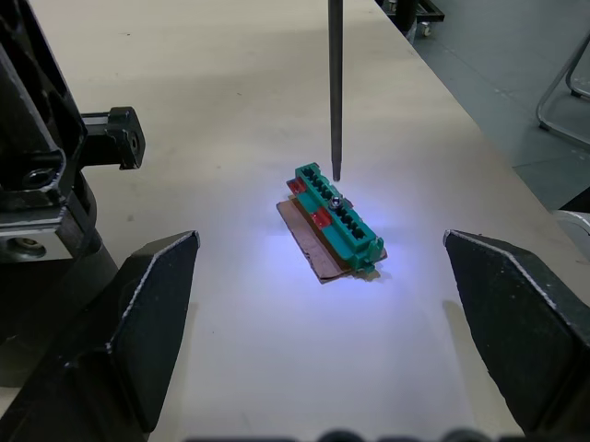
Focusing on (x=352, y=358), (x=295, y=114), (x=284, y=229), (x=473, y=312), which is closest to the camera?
(x=473, y=312)

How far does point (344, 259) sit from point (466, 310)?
0.043 m

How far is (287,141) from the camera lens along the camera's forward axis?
181 millimetres

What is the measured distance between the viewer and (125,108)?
88 millimetres

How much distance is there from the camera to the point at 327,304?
0.399 ft

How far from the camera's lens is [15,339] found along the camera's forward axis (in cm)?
8.0

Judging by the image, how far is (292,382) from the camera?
0.345ft

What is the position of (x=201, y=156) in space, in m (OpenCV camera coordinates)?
(-0.045, -0.031, 0.174)

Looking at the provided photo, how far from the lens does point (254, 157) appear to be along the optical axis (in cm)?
17.3

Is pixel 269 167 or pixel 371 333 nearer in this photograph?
pixel 371 333

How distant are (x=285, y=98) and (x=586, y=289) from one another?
166mm

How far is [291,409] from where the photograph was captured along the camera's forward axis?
101 millimetres

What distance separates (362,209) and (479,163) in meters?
0.067

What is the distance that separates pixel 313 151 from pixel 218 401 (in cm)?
11.7

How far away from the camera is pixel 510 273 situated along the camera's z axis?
7.3cm

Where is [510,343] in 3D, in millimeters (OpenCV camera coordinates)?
(44, 25, 73)

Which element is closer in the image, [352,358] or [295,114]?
[352,358]

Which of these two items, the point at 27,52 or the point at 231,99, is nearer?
the point at 27,52

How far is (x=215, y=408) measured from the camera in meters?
0.100

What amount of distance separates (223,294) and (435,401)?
73mm

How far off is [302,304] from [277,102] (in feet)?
0.416

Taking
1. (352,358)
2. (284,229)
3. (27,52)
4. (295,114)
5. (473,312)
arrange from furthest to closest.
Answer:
(295,114) → (284,229) → (352,358) → (473,312) → (27,52)

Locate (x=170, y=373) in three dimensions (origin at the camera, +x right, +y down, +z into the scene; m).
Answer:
(-0.028, 0.034, 0.080)
